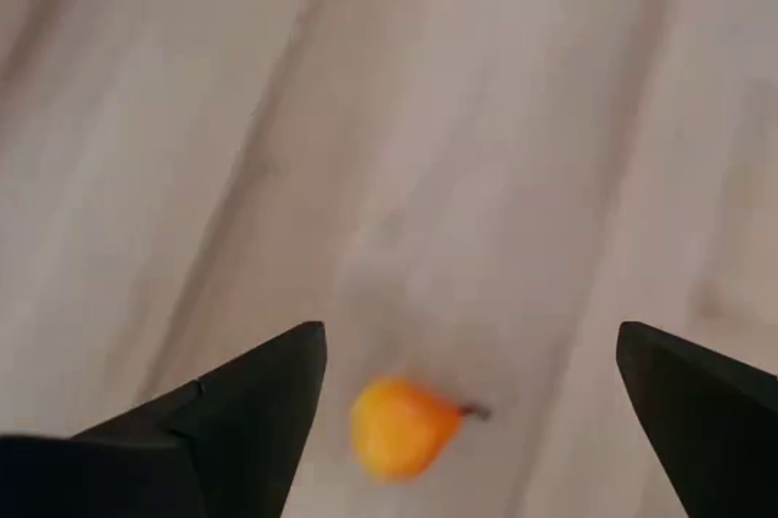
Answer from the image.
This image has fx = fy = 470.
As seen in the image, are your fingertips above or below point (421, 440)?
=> In the image, the fingertips are above point (421, 440).
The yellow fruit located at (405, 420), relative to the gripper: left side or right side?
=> The yellow fruit located at (405, 420)? left.
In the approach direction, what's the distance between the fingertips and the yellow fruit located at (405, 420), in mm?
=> It's 20 mm.
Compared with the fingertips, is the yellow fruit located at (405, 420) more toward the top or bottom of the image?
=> The yellow fruit located at (405, 420) is closer to the bottom edge than the fingertips.
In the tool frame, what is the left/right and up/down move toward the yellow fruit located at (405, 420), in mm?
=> It's 19 mm left and 37 mm down.
